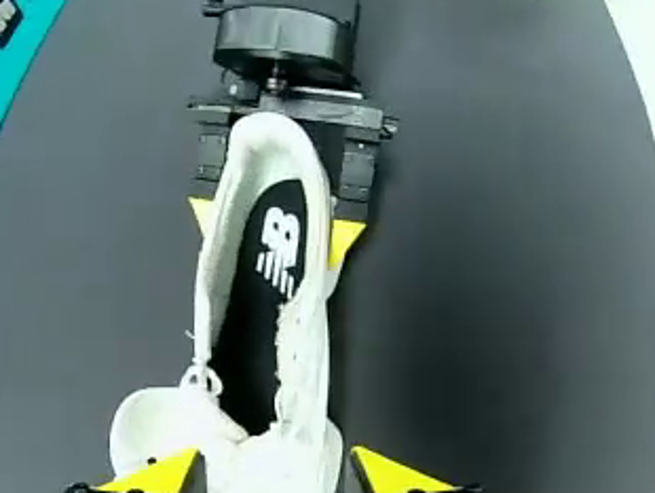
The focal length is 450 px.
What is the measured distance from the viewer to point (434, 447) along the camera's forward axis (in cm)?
28.7

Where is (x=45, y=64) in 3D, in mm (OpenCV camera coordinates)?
(-311, -216, 403)

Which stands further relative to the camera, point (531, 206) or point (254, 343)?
point (531, 206)

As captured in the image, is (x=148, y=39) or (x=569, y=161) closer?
(x=569, y=161)

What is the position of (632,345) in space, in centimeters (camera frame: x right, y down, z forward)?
(26.1, 7.6, 30.7)

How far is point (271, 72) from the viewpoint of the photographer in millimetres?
234

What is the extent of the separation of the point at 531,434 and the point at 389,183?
223 mm

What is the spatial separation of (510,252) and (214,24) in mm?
353

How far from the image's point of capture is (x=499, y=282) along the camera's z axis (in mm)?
324

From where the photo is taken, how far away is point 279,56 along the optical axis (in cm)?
19.5

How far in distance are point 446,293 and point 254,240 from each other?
0.475 feet

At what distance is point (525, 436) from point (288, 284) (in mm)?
209

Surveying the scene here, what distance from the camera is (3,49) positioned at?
35.3cm

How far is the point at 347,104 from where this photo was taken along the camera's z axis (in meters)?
0.26

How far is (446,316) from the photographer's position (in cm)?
31.6

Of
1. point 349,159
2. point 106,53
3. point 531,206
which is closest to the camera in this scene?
point 349,159

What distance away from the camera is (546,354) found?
0.31m

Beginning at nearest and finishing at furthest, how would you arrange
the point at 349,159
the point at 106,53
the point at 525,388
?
1. the point at 349,159
2. the point at 525,388
3. the point at 106,53

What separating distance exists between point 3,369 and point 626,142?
2.035ft

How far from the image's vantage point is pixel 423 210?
1.121 feet

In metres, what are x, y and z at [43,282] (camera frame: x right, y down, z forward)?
(-0.241, 0.027, 0.324)

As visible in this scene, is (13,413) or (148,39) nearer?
(13,413)

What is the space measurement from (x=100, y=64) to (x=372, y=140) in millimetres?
322
